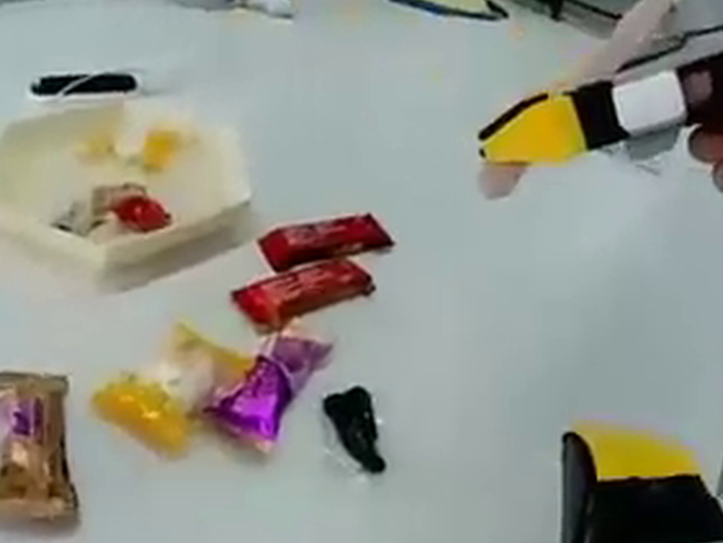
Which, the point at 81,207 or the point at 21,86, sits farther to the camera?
the point at 21,86

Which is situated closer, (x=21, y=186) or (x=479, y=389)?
(x=479, y=389)

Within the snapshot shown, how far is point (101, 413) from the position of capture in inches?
9.58

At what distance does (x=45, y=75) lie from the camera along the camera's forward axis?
1.768ft

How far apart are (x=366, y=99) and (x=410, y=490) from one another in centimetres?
51.3

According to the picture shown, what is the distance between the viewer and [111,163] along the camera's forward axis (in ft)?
1.344

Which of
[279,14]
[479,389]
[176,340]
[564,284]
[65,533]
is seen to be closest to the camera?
[65,533]

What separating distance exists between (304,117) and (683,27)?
426mm

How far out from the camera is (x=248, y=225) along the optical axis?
1.303ft

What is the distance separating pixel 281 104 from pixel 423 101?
20.6 centimetres

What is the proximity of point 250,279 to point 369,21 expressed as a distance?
0.845 metres

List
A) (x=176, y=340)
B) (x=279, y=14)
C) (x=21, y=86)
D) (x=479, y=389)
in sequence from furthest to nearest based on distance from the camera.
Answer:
(x=279, y=14)
(x=21, y=86)
(x=479, y=389)
(x=176, y=340)

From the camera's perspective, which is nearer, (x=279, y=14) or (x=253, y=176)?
(x=253, y=176)

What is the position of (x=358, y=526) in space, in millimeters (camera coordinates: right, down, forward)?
(3, 118, 234)

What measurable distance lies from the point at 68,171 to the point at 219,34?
0.488 meters

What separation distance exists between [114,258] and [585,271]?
370 mm

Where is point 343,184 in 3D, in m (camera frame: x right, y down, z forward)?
(-0.015, -0.077, 0.476)

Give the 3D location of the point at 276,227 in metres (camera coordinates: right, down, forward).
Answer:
(-0.063, -0.033, 0.403)

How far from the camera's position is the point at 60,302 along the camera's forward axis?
0.290m

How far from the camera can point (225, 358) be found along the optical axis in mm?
276

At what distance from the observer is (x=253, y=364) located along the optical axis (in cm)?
27.8

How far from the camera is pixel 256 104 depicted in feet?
1.886

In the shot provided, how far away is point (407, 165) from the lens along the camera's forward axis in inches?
20.88
